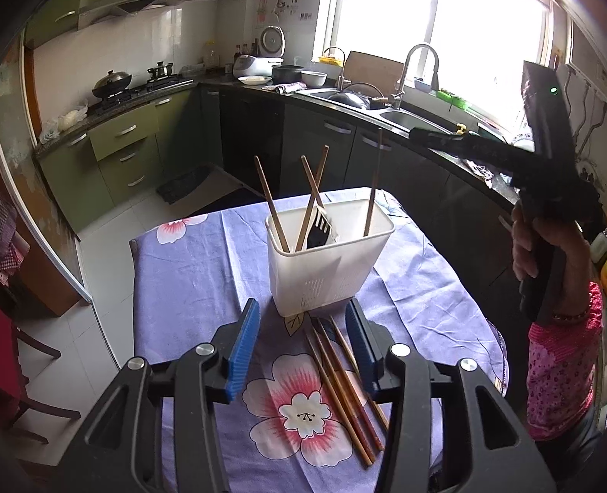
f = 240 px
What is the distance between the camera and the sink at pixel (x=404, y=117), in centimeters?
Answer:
104cm
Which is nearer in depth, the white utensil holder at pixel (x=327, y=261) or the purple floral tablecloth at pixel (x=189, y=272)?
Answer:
The white utensil holder
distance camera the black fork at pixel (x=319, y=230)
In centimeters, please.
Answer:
28cm
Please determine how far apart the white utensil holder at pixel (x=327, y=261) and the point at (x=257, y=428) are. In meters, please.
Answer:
0.23m
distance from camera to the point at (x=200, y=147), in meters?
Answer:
1.69m
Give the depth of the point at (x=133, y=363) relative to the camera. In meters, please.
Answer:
0.06m
